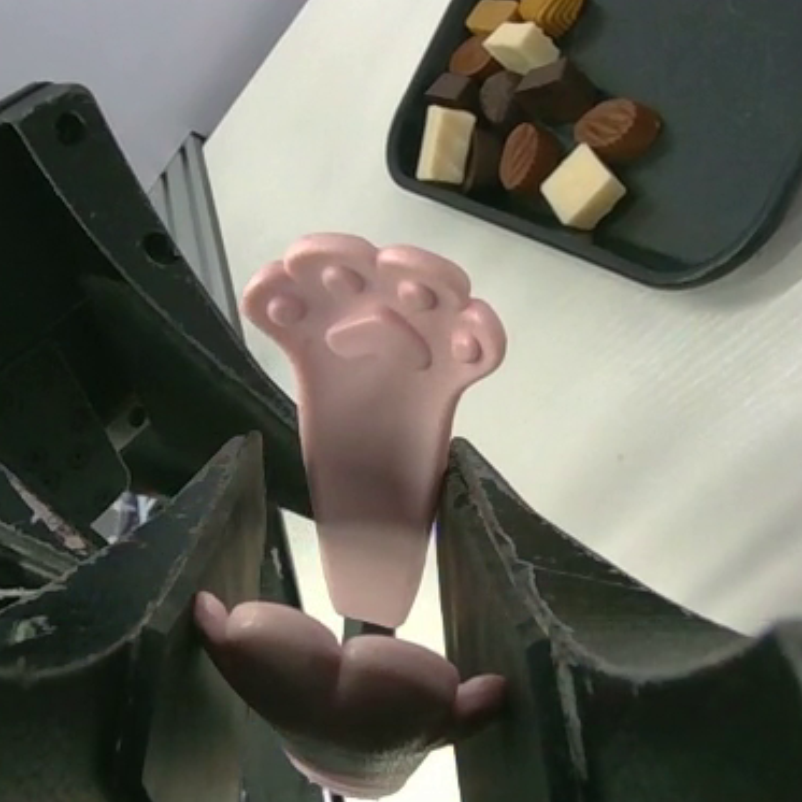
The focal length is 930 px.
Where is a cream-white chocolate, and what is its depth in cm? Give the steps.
Pixel: (581, 190)
Edge pixels: (556, 216), (604, 167)
Apparent size = sqrt((604 - 556)^2 + (216 - 167)^2) = 69 px
Real size ≈ 2.7 cm
Distance = focal length * real size / apparent size = 930 * 2.7 / 69 = 36.4 cm
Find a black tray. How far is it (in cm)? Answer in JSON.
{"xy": [740, 3], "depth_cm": 36.6}
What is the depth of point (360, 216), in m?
0.53
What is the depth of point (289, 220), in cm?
59.6
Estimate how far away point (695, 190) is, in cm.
35.4
